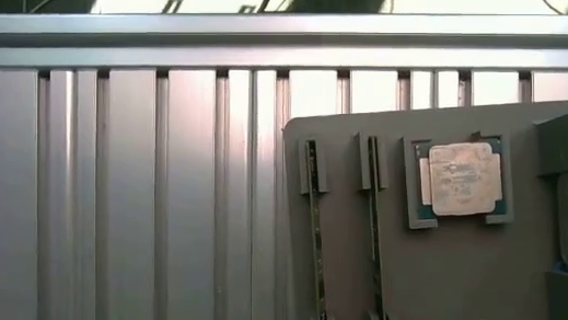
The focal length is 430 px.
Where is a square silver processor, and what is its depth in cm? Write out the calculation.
Location: (461, 173)
Edges: (420, 182), (500, 176)
Size in the image = sqrt((500 - 420)^2 + (182 - 176)^2) = 80 px
Real size ≈ 4.9 cm
Depth = focal length * real size / size in the image = 430 * 4.9 / 80 = 26.3 cm
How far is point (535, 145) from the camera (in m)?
0.27
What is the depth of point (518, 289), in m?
0.27
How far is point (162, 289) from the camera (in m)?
0.28
